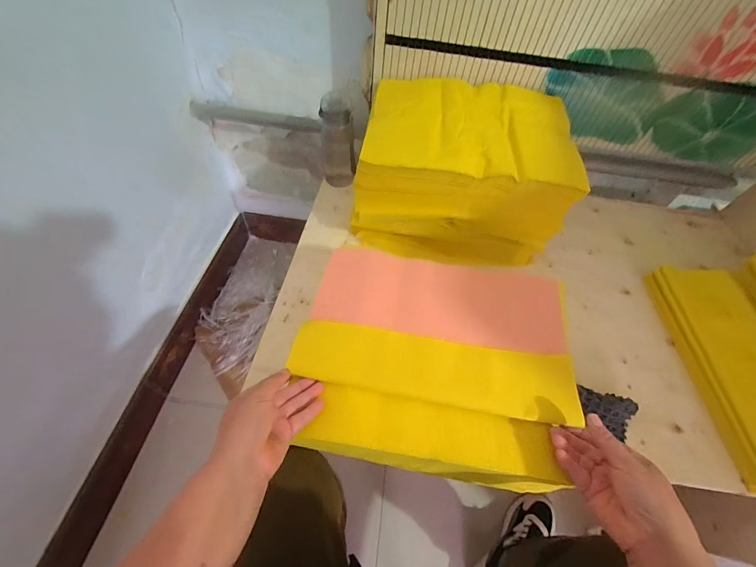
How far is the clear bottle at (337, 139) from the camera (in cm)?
69.0
